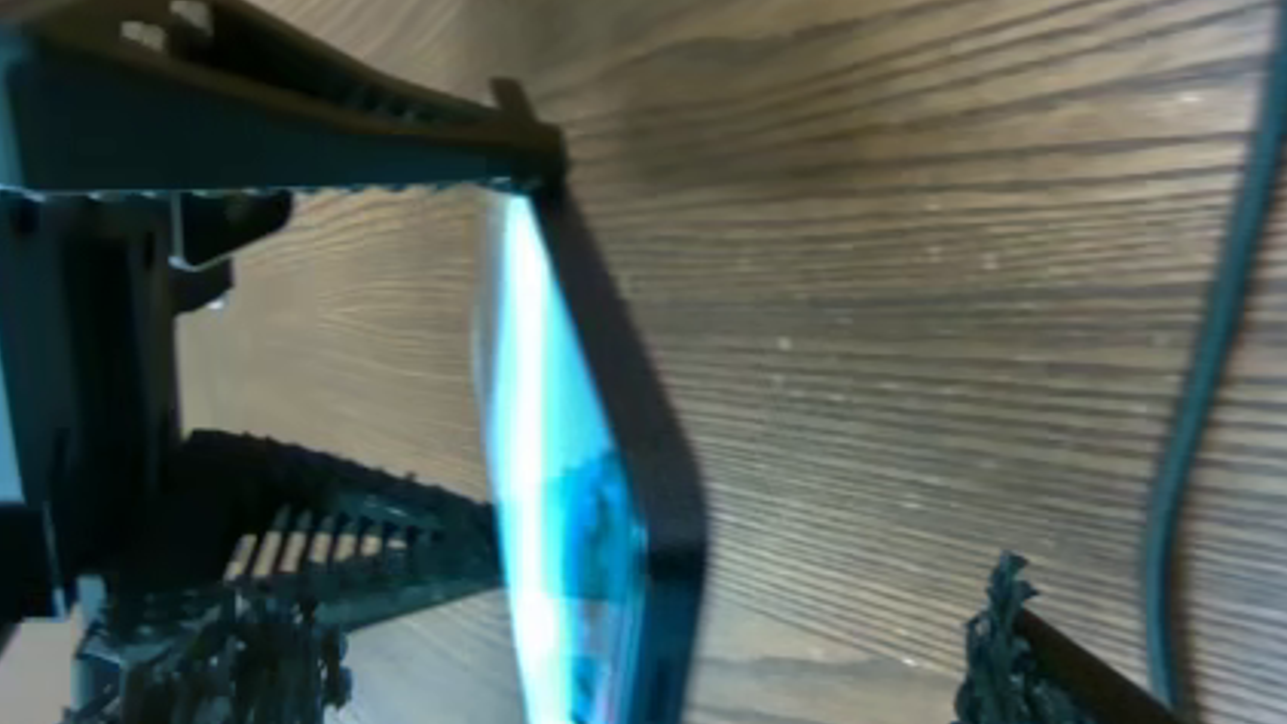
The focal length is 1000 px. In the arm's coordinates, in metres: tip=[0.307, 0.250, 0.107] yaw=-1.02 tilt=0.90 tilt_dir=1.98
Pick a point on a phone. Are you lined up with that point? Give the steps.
Phone: at (600, 490)
Where the gripper would land if lowered straight down: (646, 652)
Error right in the image ~ -0.011 m
Error up in the image ~ 0.011 m
Image right, in the arm's axes = (cos(yaw), sin(yaw)) = (cos(-1.02), sin(-1.02)) = (0.523, -0.852)
Image up, in the arm's axes = (-sin(yaw), cos(yaw)) = (0.852, 0.523)
Move = error right * image right + error up * image up = -0.011 * (0.523, -0.852) + 0.011 * (0.852, 0.523) = (0.004, 0.015) m
Goal = tip + move = (0.307, 0.250) + (0.004, 0.015) = (0.311, 0.265) m
Distance to move = sqrt(0.004**2 + 0.015**2) = 0.016 m
Lined up (within 0.02 m)? 0.016 < 0.02, so yes
